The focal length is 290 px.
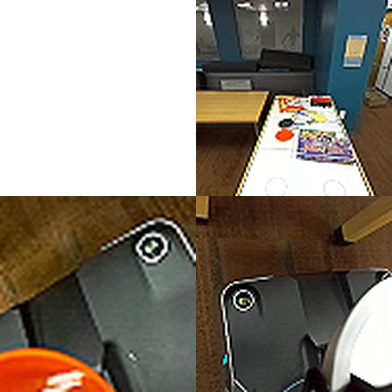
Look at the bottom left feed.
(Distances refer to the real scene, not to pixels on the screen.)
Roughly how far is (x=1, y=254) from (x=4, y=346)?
48.6 cm

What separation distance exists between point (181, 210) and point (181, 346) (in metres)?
0.42

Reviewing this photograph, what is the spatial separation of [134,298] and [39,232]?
0.56 meters

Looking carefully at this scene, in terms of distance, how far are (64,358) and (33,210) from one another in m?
0.96

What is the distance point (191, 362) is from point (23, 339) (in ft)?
1.24

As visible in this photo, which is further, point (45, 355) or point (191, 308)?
point (191, 308)

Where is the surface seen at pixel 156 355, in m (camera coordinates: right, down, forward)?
(0.107, 0.115, 0.550)

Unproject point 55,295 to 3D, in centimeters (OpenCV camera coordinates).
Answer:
(-10.5, 0.4, 69.3)

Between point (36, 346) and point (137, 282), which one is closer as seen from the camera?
point (137, 282)

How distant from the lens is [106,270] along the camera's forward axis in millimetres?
593

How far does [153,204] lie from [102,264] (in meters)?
0.34

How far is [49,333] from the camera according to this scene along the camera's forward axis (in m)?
0.69

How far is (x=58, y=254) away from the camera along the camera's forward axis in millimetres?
967

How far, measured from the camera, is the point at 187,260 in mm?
537

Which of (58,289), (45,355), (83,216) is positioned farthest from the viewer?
(83,216)

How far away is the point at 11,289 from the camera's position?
1.06 metres

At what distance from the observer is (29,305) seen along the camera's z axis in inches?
28.66

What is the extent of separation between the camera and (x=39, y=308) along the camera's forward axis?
71.6cm

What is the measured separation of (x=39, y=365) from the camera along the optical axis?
0.459 ft

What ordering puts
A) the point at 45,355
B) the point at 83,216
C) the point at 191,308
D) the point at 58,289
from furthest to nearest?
the point at 83,216, the point at 58,289, the point at 191,308, the point at 45,355

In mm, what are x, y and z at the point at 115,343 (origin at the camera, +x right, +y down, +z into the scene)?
(33, 98, 577)

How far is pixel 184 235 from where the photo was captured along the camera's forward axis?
1.860 feet

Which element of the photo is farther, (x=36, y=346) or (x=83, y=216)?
(x=83, y=216)
